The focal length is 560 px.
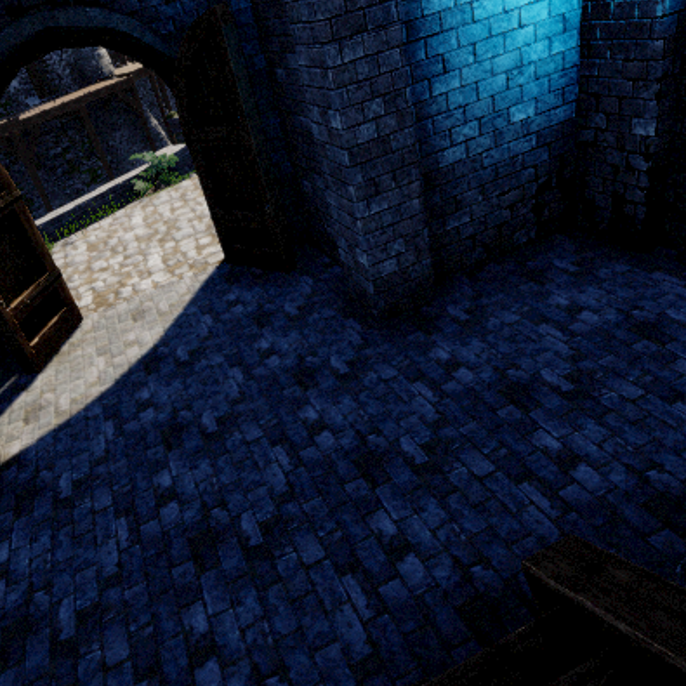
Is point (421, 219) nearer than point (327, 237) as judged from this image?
Yes

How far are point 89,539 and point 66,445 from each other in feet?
4.81

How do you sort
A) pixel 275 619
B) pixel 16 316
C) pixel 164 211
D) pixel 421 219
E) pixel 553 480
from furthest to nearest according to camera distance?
pixel 164 211 → pixel 16 316 → pixel 421 219 → pixel 553 480 → pixel 275 619

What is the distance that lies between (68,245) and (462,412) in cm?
972

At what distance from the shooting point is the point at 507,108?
632 cm

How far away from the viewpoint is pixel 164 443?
5.50m

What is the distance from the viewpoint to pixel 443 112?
5990mm

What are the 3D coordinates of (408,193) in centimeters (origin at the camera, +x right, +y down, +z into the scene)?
(68, -159, 591)

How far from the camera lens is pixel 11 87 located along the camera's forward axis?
23482mm

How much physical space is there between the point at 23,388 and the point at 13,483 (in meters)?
1.87

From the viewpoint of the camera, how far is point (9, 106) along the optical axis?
23614mm

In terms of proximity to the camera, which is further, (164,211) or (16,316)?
(164,211)

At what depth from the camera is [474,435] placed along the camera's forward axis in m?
4.88

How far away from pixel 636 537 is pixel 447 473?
1.31m

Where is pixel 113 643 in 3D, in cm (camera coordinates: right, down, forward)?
(-162, 211, 387)

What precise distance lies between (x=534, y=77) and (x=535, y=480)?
4.46 meters

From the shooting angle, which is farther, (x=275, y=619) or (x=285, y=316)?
(x=285, y=316)

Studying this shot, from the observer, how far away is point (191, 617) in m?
3.94

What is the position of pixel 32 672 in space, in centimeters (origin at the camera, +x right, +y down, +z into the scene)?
(-217, 229, 379)

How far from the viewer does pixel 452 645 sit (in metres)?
3.53

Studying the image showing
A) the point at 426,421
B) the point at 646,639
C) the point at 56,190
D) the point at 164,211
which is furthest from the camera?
the point at 56,190

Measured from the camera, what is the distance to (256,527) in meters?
4.48

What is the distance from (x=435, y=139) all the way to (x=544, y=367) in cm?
268
